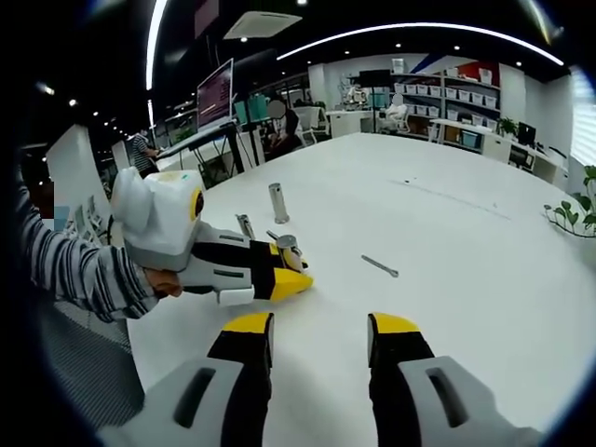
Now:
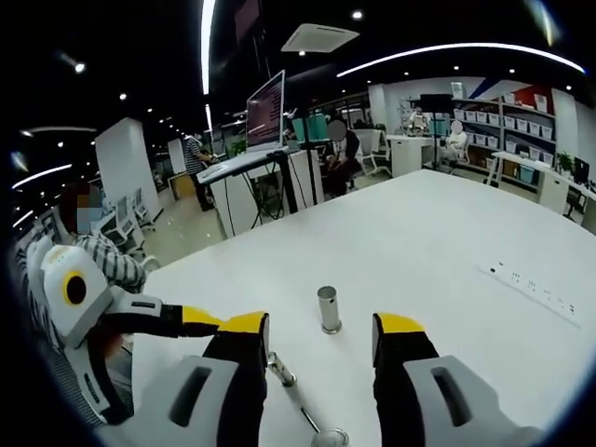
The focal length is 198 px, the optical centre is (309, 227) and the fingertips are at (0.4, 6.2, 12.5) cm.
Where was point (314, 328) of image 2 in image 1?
[268, 221]
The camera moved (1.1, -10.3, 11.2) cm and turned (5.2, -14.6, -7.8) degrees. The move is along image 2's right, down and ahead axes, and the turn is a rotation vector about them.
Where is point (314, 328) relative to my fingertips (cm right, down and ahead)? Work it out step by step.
Match in image 1: (268, 221)
Lens distortion: too large to triangulate
Estimated depth ≈ 22.2 cm
Right of the camera ≈ 0.5 cm
Down from the camera ≈ 12.4 cm
Offset = (right, down, depth) - fingertips = (0.5, 12.4, 22.2) - (0.4, 6.2, 12.5) = (0.1, 6.2, 9.7) cm
Would closing now pinch that exact spot? no
